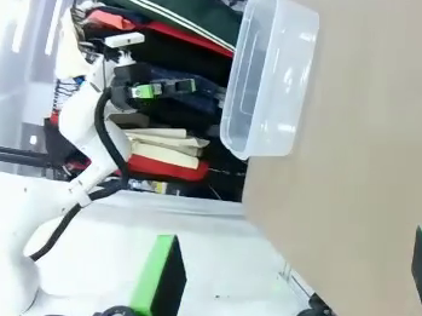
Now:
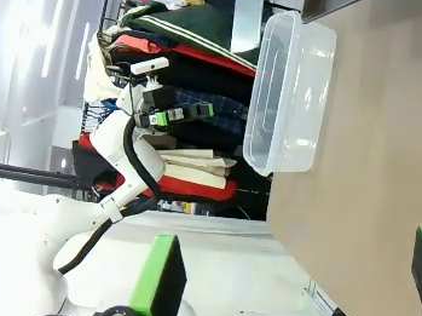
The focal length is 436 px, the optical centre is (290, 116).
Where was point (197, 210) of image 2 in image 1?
[168, 189]
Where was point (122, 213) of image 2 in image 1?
[91, 197]
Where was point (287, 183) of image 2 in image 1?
[265, 167]
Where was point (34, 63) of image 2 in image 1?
[6, 38]
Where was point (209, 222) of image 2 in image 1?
[181, 202]
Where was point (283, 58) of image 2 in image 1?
[264, 39]
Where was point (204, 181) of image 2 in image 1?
[176, 160]
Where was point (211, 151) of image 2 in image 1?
[183, 131]
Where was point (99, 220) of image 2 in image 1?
[68, 206]
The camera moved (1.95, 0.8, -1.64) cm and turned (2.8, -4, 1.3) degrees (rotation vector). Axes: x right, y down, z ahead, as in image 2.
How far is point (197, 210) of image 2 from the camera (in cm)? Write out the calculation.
In image 1: (168, 189)
Lens distortion: too large to triangulate
Depth by eye ≈ 275.1 cm
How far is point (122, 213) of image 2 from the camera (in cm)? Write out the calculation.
In image 1: (91, 197)
Lens distortion: too large to triangulate
Depth by eye ≈ 93.1 cm
